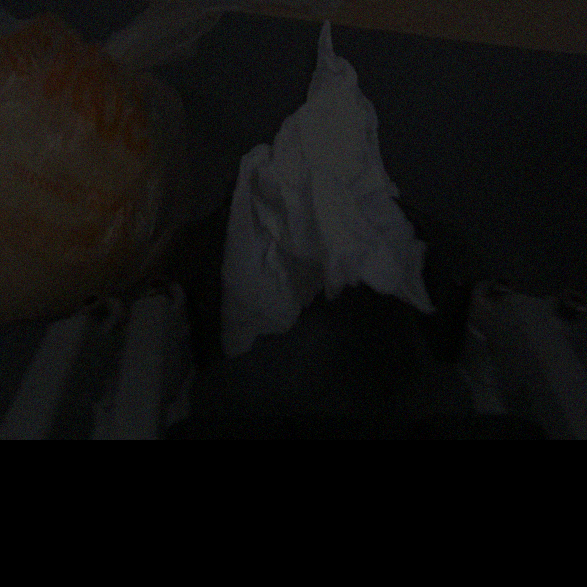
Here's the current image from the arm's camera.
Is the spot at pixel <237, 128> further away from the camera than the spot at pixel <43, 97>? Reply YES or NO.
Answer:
YES
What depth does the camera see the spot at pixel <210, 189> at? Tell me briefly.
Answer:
5.3 in from the camera.
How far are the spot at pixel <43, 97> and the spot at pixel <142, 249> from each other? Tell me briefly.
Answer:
Estimated: 1.7 in.
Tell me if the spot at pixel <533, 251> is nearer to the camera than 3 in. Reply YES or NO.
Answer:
NO
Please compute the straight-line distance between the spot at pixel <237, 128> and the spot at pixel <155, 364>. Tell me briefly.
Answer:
Around 4.1 in, point to point.
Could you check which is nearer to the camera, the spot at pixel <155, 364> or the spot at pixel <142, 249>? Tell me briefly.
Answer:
The spot at pixel <155, 364>, by the look of it.
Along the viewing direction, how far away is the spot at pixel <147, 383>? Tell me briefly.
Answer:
It's 2.4 in away.
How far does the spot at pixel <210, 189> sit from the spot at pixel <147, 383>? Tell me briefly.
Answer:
Estimated: 3.2 in.
